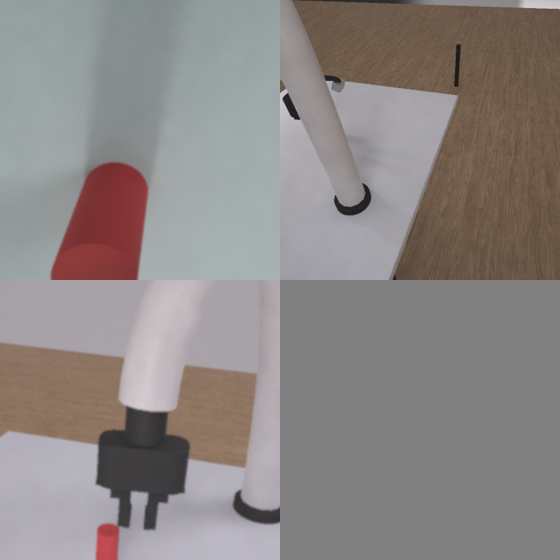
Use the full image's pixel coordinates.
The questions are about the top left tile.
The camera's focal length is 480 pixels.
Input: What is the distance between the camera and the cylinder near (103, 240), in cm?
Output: 16.4
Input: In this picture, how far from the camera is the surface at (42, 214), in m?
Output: 0.231
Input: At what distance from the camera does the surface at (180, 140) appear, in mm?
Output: 211
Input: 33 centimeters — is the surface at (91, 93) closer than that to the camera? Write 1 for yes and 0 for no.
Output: 1
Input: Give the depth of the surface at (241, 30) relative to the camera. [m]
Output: 0.190
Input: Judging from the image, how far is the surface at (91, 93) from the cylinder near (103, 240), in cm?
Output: 6.7
